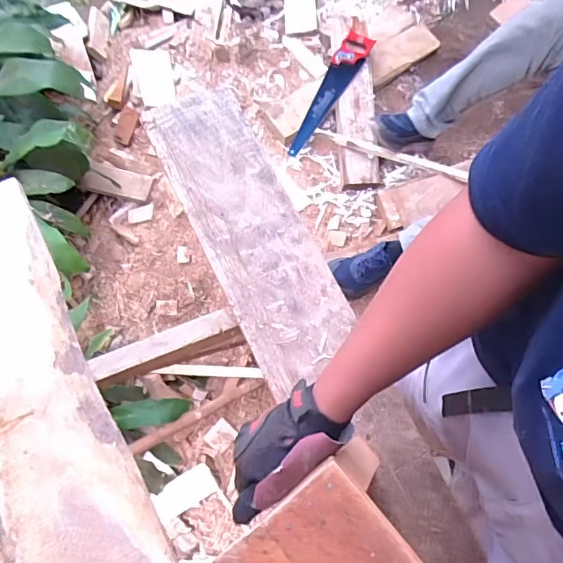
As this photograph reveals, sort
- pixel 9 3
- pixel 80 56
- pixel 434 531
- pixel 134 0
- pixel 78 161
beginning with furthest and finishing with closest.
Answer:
pixel 134 0 → pixel 80 56 → pixel 9 3 → pixel 78 161 → pixel 434 531

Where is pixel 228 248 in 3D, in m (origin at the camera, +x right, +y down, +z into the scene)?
(-0.079, -0.050, 0.712)

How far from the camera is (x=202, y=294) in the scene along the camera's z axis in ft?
4.61

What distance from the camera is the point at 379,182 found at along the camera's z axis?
1.45 meters

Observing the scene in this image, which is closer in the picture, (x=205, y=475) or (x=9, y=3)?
(x=205, y=475)

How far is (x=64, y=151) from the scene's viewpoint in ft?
4.25

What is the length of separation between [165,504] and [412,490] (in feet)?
3.31

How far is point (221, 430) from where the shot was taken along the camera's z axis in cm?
138.5

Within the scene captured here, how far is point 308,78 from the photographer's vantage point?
5.542 ft

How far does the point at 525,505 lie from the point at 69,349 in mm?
600

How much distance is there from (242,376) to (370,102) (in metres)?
0.90

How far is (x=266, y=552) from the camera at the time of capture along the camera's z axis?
1.489 ft

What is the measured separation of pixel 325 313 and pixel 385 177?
34.47 inches

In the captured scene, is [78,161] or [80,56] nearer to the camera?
[78,161]

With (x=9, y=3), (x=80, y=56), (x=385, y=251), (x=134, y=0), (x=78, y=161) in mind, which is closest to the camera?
(x=385, y=251)

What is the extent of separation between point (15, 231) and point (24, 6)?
4.108 ft

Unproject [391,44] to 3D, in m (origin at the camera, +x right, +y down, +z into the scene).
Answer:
(0.359, -0.770, 1.555)

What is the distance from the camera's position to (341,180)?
147.5 centimetres

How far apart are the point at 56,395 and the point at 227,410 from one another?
0.78m

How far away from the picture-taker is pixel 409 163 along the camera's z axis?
137.9 cm

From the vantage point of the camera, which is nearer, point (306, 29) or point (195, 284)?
point (195, 284)

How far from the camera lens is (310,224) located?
4.695 ft

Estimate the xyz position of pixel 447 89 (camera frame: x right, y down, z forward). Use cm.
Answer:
(41.6, -48.2, 120.1)
